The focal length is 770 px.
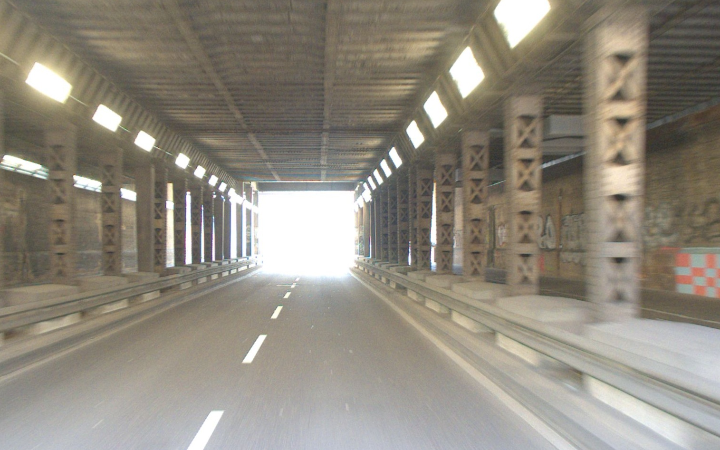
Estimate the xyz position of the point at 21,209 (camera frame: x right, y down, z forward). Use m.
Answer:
(-12.31, -0.53, 27.60)

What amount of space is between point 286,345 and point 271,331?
187 centimetres

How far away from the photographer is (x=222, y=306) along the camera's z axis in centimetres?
1921

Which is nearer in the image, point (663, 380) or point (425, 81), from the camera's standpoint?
point (663, 380)

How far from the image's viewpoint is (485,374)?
9.18 meters

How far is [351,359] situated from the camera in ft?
33.5

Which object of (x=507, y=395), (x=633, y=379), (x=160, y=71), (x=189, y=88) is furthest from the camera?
(x=189, y=88)

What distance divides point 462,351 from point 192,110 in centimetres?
1086

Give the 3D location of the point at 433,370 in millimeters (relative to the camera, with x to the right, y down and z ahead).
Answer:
(897, 1701, 9370)

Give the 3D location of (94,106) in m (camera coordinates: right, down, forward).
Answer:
(-5.30, -2.25, 15.25)

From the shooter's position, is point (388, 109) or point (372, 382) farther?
point (388, 109)

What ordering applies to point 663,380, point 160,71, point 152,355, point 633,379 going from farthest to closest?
point 160,71 → point 152,355 → point 633,379 → point 663,380

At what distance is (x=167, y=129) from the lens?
21.8 m

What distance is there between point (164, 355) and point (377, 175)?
22.5 meters

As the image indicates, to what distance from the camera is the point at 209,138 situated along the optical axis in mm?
24123

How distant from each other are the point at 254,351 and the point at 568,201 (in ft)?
64.6

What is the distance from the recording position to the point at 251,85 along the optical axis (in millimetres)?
16243

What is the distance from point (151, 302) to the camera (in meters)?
18.6

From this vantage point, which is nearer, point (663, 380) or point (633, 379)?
point (663, 380)

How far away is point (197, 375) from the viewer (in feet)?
29.3

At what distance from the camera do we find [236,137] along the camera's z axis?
23.9m

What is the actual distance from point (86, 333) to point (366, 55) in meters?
6.73

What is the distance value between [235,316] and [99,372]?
723 centimetres
